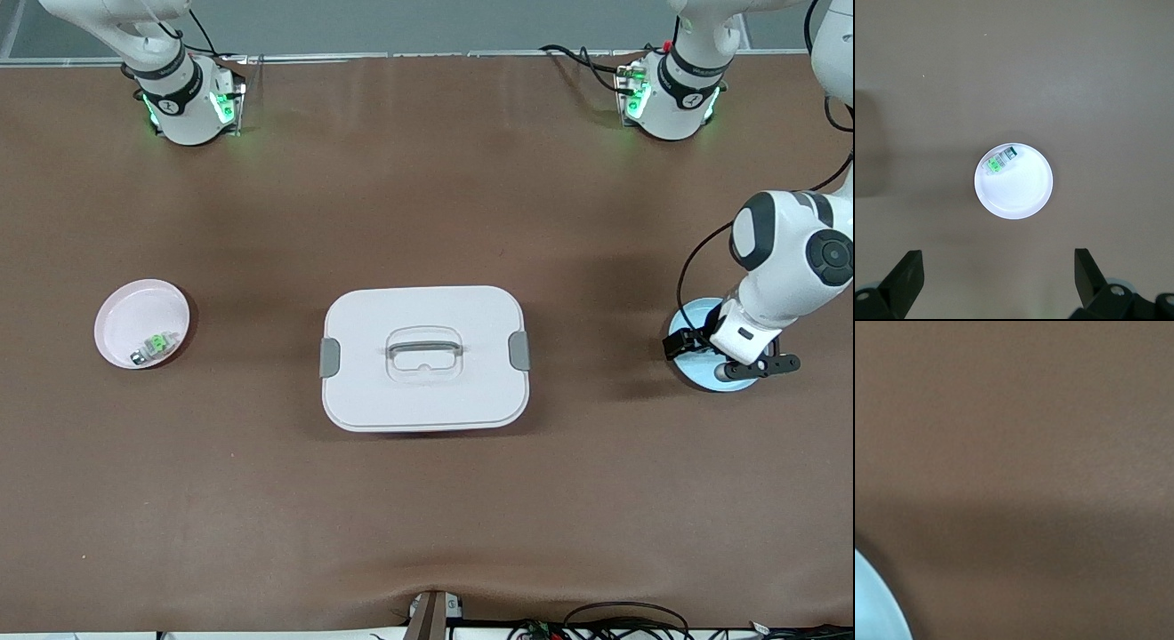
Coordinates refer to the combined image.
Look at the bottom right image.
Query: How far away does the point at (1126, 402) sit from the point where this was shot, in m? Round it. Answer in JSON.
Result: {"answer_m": 0.23}
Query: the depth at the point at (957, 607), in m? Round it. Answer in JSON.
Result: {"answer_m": 0.21}
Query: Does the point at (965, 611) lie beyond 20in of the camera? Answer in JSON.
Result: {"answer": false}
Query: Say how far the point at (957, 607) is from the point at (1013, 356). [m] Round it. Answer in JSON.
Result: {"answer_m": 0.11}
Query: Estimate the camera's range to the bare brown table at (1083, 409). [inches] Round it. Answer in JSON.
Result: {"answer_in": 9}
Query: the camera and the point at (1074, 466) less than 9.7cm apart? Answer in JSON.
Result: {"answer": false}
